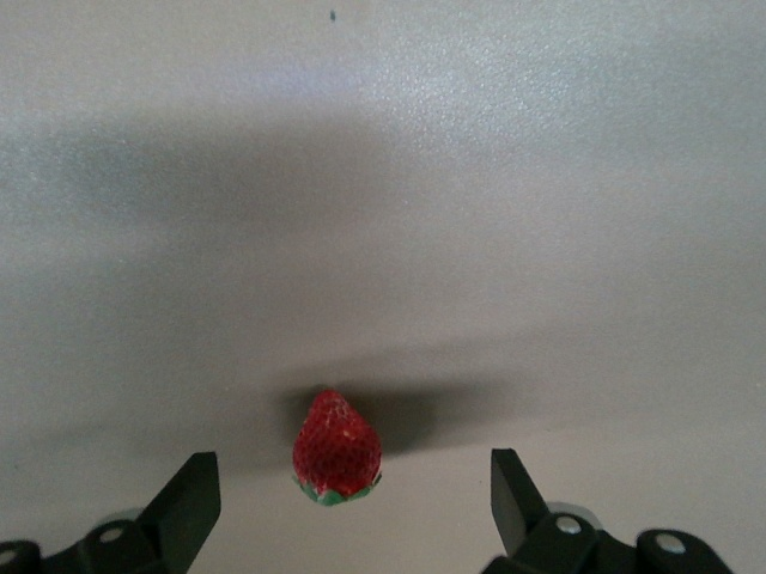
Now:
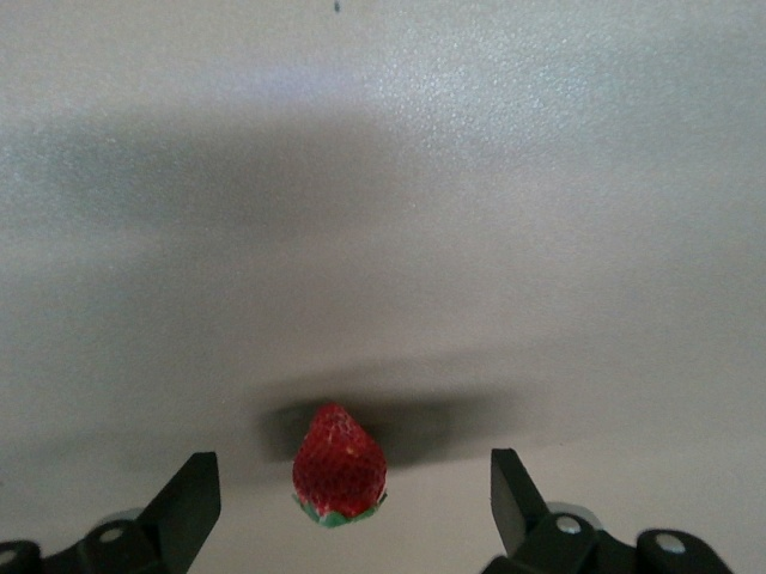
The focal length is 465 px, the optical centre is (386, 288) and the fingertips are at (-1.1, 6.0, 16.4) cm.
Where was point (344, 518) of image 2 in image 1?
[341, 497]
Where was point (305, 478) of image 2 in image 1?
[304, 460]
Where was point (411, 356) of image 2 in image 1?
[404, 345]
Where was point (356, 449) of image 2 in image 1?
[352, 432]
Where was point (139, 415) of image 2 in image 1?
[147, 402]
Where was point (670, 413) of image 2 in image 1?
[653, 400]
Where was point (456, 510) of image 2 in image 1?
[450, 492]
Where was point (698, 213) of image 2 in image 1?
[675, 209]
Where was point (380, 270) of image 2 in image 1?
[374, 264]
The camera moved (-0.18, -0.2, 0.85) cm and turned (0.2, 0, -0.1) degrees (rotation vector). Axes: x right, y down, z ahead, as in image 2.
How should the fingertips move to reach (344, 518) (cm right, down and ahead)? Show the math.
Same point in image 1: (341, 497)
Lens distortion: small
Without the rotation = (341, 497) rotated by (-0.2, 0, 0.1) degrees = (341, 499)
Disparity in y = 499 - 518 = -19 px
Pixels from centre = 499 - 288 = 211 px
Depth = (focal length * move down - pixels from centre * move ahead) / disparity = (465 * (-0.2) - 211 * 0.85) / (-19) = (-93 - 179.35) / (-19) = -272.35 / (-19) = 14.3 cm
Right of the camera = (x - centre x) * depth / focal length = (344 - 386) * 14.3 / 465 = -1.3 cm
Down from the camera = (y - centre y) * depth / focal length = (518 - 288) * 14.3 / 465 = 7.1 cm
Offset = (right, down, depth) - fingertips = (-1.3, 7.1, 14.3) - (-1.1, 6.0, 16.4) = (-0.2, 1.1, -2.1) cm
Between the fingers? yes
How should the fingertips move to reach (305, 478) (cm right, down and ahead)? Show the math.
Same point in image 1: (304, 460)
Lens distortion: small
Without the rotation = (304, 460) rotated by (-0.2, 0, 0.1) degrees = (304, 462)
Disparity in y = 462 - 478 = -16 px
Pixels from centre = 462 - 288 = 174 px
Depth = (focal length * move down - pixels from centre * move ahead) / disparity = (465 * (-0.2) - 174 * 0.85) / (-16) = (-93 - 147.9) / (-16) = -240.9 / (-16) = 15.1 cm
Right of the camera = (x - centre x) * depth / focal length = (305 - 386) * 15.1 / 465 = -2.6 cm
Down from the camera = (y - centre y) * depth / focal length = (478 - 288) * 15.1 / 465 = 6.2 cm
Offset = (right, down, depth) - fingertips = (-2.6, 6.2, 15.1) - (-1.1, 6.0, 16.4) = (-1.5, 0.2, -1.3) cm
Between the fingers? yes
